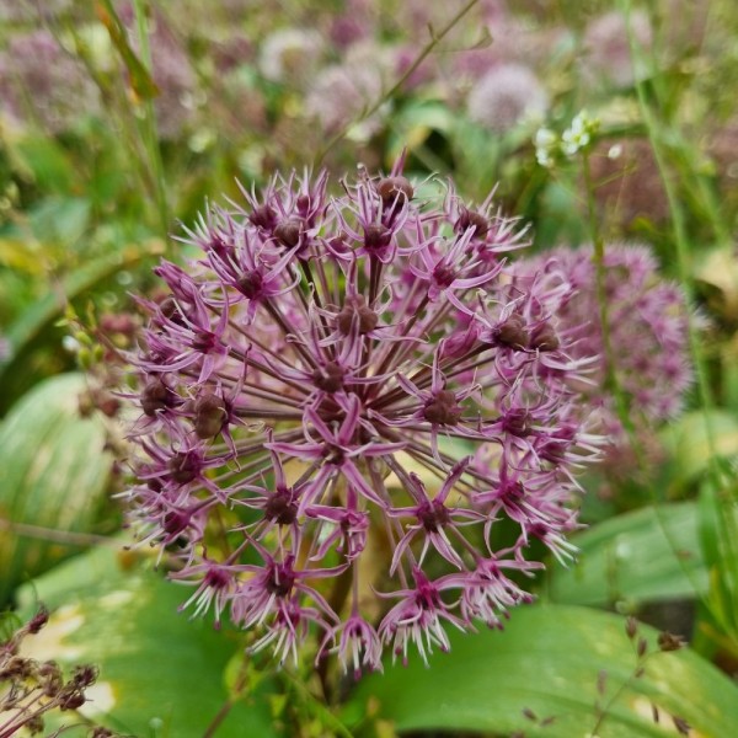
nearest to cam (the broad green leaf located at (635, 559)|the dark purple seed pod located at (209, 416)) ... dark purple seed pod
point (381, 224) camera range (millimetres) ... 171
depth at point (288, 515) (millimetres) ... 162
